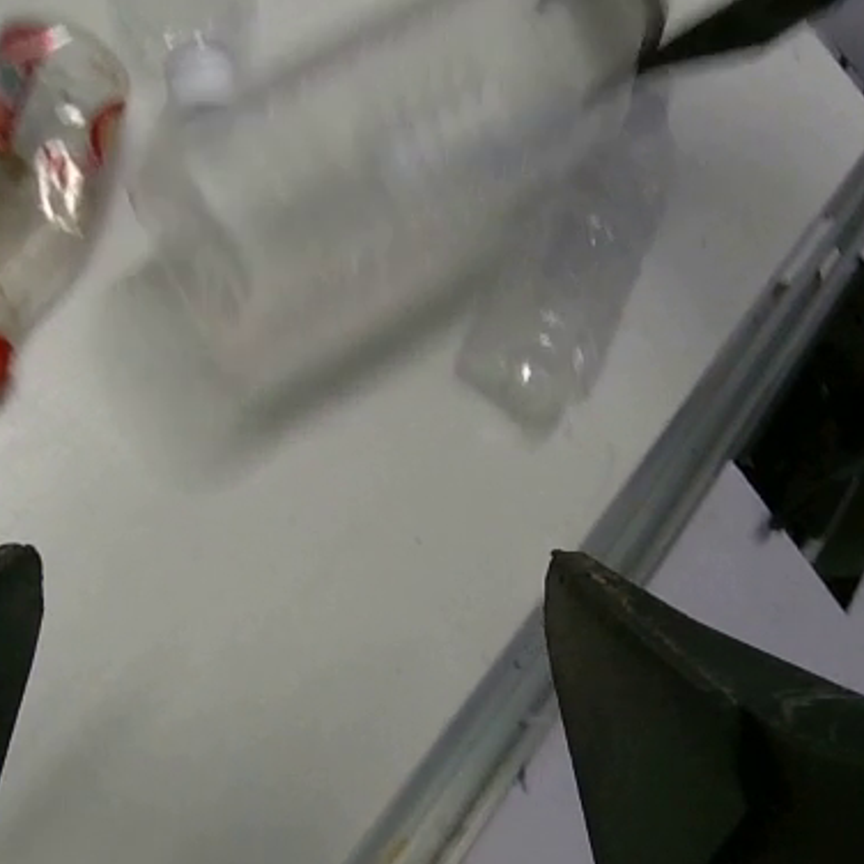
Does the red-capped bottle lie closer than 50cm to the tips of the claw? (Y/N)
Y.

